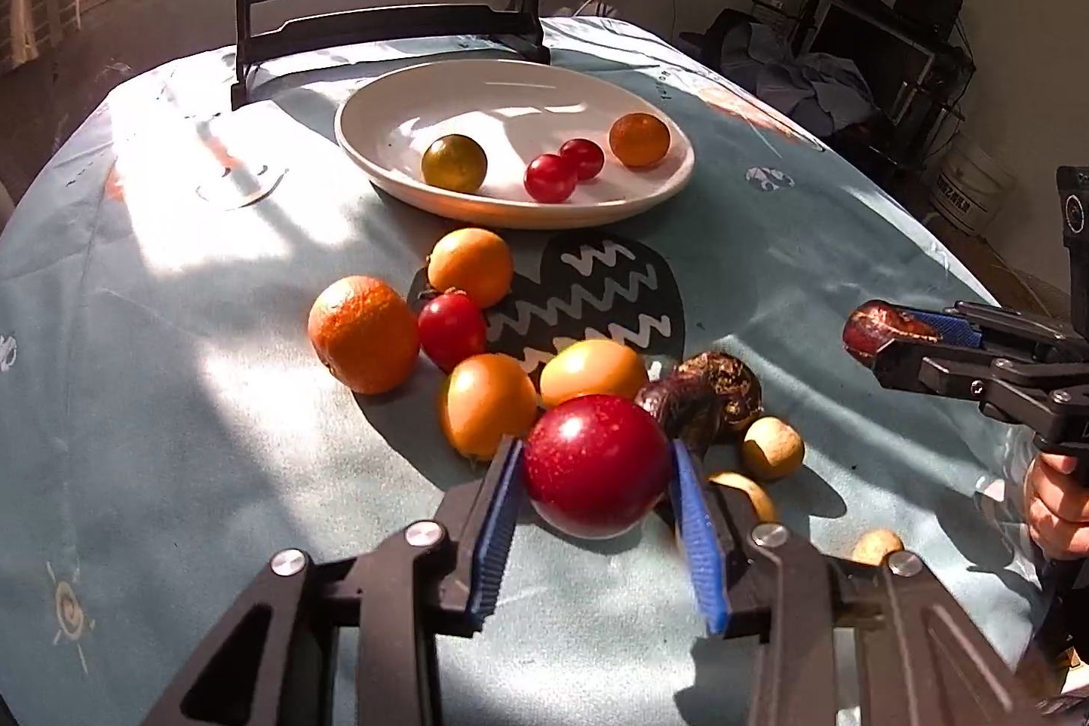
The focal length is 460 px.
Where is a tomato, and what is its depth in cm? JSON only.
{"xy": [550, 179], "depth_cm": 26.0}
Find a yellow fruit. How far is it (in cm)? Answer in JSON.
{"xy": [596, 366], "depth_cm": 17.1}
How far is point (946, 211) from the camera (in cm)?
108.8
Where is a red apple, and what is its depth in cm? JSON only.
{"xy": [596, 454], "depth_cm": 10.3}
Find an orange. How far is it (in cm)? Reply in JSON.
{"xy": [362, 329], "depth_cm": 15.0}
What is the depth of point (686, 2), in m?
1.19
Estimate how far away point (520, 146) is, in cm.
32.3
